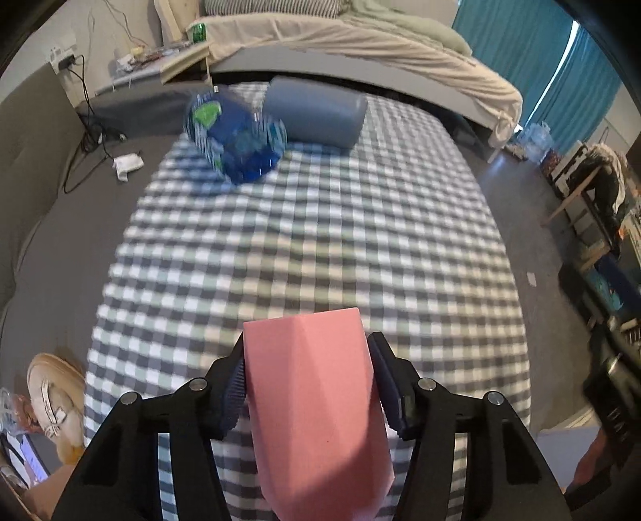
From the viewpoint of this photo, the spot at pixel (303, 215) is 8.0 inches away.
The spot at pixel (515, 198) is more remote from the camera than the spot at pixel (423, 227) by 36.2 inches.
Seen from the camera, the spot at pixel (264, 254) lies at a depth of 7.2 inches.
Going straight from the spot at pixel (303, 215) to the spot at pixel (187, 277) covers 4.2 inches.
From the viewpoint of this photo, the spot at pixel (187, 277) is 6.6 inches away.
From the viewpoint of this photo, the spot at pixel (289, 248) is 7.4 inches away.
